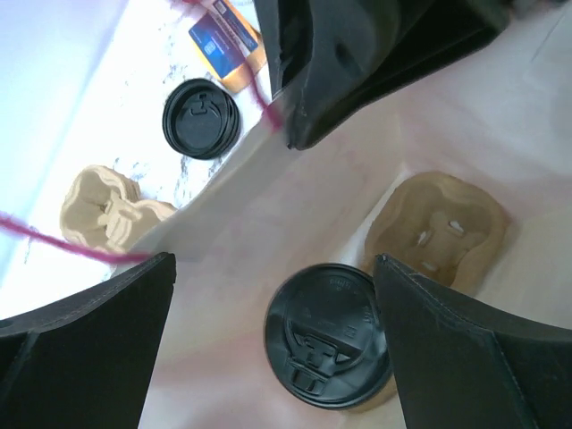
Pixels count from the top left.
Operator: Looking at this photo, what's the depth of the surface at column 109, row 122? (in centimeters) Round it.
Robot: About 53 centimetres
Operator: Looking at this photo, what's the depth of the surface at column 374, row 305? (in centimeters) Round it.
Robot: About 21 centimetres
Operator: Looking at this photo, what's the depth of the surface at column 195, row 103? (in centimeters) Round it.
Robot: About 43 centimetres
Operator: Looking at this photo, what's the depth of the surface at column 123, row 98? (in centimeters) Round it.
Robot: About 53 centimetres
Operator: Looking at this photo, what's the depth of the surface at column 437, row 400? (in centimeters) Round it.
Robot: About 9 centimetres
Operator: Looking at this photo, what's the depth of the surface at column 329, row 407? (in centimeters) Round it.
Robot: About 20 centimetres
Operator: If I'm looking through this camera, how far away is the surface at column 146, row 316? (in centimeters) Round it.
Robot: About 12 centimetres
